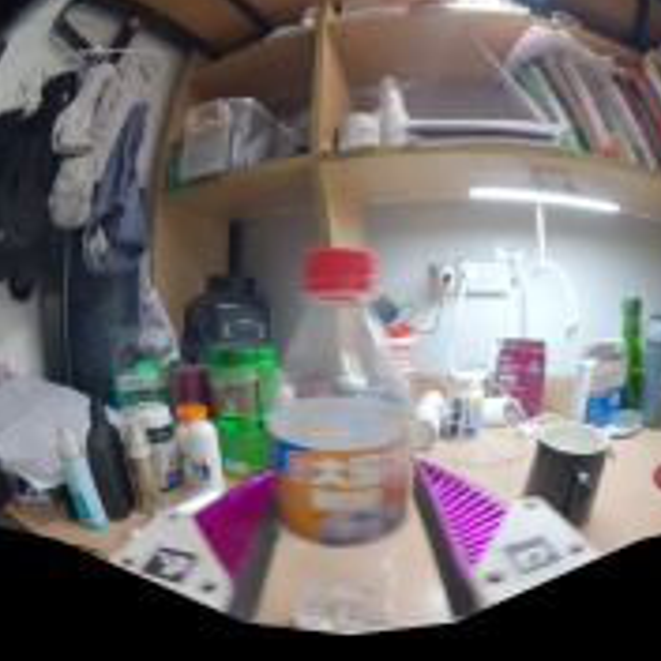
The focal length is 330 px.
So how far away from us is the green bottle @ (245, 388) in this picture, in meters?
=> 0.395 m
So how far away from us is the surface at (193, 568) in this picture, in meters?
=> 0.062 m
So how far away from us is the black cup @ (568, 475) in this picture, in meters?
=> 0.229 m
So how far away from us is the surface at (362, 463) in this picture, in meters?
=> 0.107 m
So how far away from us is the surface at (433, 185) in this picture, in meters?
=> 0.575 m
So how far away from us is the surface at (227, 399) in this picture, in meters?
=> 0.393 m
